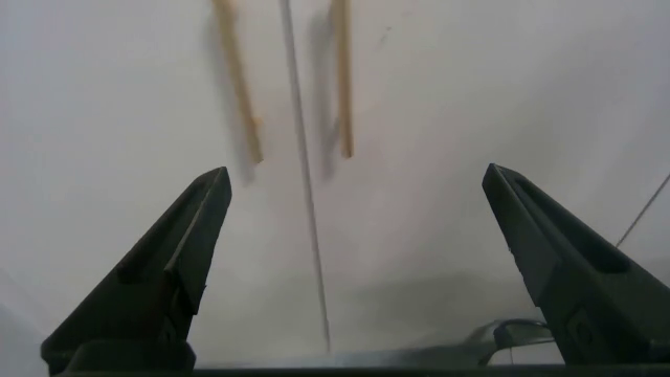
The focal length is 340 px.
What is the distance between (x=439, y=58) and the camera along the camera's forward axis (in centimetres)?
25.3

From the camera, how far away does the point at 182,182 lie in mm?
302

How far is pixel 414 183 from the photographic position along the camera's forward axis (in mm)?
333

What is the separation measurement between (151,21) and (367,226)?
262 mm

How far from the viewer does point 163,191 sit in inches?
12.03

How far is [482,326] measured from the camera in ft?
1.870

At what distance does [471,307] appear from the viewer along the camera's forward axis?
0.518 metres

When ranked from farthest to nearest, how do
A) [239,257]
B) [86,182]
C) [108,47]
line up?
[239,257], [86,182], [108,47]

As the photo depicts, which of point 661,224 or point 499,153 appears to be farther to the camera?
point 661,224

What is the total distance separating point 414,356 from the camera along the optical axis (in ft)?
2.086

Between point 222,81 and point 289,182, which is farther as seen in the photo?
point 289,182

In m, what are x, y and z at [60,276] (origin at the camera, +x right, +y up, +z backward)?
(-0.303, -0.094, -0.365)

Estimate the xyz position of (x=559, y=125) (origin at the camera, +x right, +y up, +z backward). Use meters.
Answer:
(0.205, 0.061, -0.305)

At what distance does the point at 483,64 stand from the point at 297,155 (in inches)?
6.53

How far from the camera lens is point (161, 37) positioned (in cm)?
22.2

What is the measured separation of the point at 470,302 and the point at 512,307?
8.6 cm

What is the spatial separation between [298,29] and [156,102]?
0.119 m

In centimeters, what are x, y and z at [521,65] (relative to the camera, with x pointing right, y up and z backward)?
(14.7, 10.0, -26.3)

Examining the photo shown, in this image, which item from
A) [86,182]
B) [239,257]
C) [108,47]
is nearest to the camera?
[108,47]

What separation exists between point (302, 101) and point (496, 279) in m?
0.378

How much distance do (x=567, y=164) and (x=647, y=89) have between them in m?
0.087

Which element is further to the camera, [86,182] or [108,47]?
[86,182]

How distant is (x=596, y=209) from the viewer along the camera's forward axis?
39.2 centimetres
